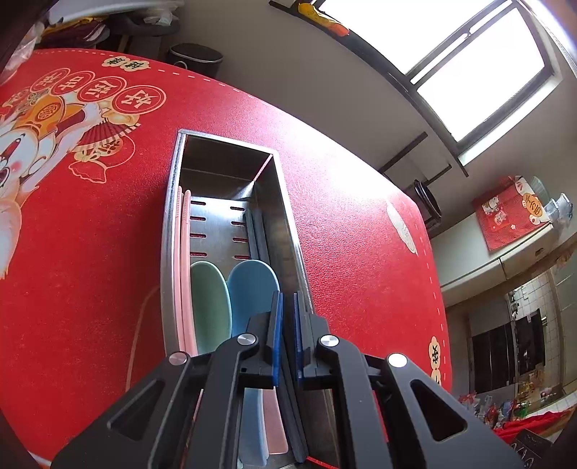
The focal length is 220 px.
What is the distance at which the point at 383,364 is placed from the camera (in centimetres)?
6.9

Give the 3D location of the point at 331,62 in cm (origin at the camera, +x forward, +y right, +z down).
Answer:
(75.4, 20.1, -80.3)

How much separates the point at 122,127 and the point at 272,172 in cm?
17.5

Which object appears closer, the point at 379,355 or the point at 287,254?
the point at 287,254

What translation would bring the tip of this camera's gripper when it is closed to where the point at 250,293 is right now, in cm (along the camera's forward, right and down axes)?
(0.9, -2.3, -0.1)

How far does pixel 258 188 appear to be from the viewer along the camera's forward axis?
21.8cm

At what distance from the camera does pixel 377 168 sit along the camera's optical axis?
124.5cm

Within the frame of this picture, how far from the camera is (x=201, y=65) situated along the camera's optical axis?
1.999 ft

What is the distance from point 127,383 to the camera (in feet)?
0.294

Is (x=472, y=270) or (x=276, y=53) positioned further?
(x=472, y=270)

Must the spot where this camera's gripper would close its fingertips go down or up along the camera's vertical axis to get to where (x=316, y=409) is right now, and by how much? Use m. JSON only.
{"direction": "down", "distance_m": 0.082}

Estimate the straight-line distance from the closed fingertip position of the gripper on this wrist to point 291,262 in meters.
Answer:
0.034

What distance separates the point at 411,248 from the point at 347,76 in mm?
895

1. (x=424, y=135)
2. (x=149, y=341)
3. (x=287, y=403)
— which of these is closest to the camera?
(x=149, y=341)

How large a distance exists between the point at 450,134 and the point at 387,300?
58.77 inches

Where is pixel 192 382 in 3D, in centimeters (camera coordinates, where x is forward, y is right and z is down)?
(6.4, -3.5, 5.3)

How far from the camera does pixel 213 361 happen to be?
66 millimetres

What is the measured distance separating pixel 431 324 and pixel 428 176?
1.292 m

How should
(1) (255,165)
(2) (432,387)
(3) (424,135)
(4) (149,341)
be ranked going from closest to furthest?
1. (2) (432,387)
2. (4) (149,341)
3. (1) (255,165)
4. (3) (424,135)

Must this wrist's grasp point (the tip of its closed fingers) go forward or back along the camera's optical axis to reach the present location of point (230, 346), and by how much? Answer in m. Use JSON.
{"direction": "back", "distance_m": 0.055}

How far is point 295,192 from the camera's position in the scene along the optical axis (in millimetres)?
256

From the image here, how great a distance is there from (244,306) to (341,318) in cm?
11.2

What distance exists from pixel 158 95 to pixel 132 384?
1.034 feet

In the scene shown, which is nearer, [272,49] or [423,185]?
[272,49]

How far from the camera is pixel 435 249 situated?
58.46 inches

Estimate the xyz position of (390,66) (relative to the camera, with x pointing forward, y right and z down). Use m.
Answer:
(0.788, 0.534, -0.891)

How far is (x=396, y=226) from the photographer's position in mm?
369
